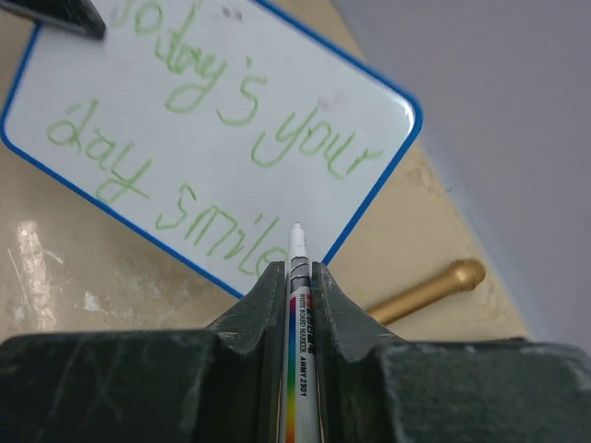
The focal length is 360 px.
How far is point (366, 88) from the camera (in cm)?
26.6
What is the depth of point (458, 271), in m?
0.534
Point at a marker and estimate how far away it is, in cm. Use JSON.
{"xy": [300, 417], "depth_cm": 9.1}
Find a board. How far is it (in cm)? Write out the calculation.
Position in the image: (216, 126)
Endpoints: (80, 37), (358, 219)
Size in the image = √((358 - 80)² + (219 - 37)²) = 332 px
Real size ≈ 25.9 cm
Depth = focal length · real size / size in the image = 360 · 25.9 / 332 = 28.1 cm
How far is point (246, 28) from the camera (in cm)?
26.7
